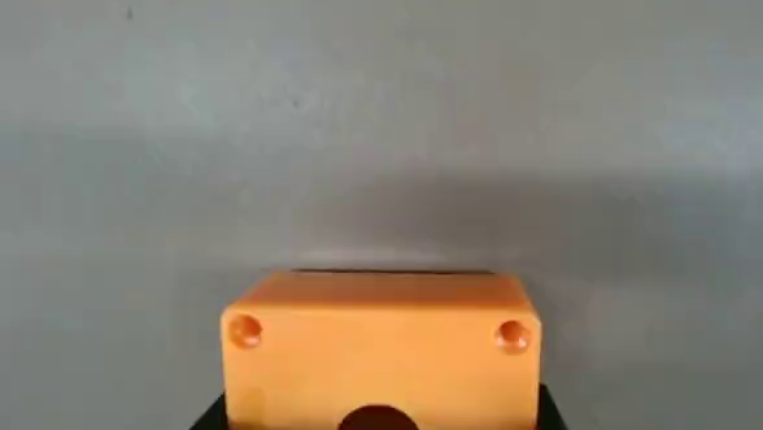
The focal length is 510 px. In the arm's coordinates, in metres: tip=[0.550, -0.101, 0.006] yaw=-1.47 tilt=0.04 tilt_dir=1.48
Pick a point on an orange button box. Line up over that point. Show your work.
Orange button box: at (382, 398)
Spot straight below the gripper: (390, 396)
Gap right in the image ≈ 0.002 m
Gap up in the image ≈ 0.016 m
Image right, in the arm's axes = (cos(yaw), sin(yaw)) = (cos(-1.47), sin(-1.47)) = (0.101, -0.995)
Image up, in the arm's axes = (-sin(yaw), cos(yaw)) = (0.995, 0.101)
Move = gap right × image right + gap up × image up = 0.002 × (0.101, -0.995) + 0.016 × (0.995, 0.101) = (0.016, 0.000) m
New position = tip + move = (0.550, -0.101) + (0.016, 0.000) = (0.566, -0.101) m
Distance to move = √(0.016² + 0.000²) = 0.016 m
Lined up before moving (within 0.02 m)? 0.016 < 0.02, so yes
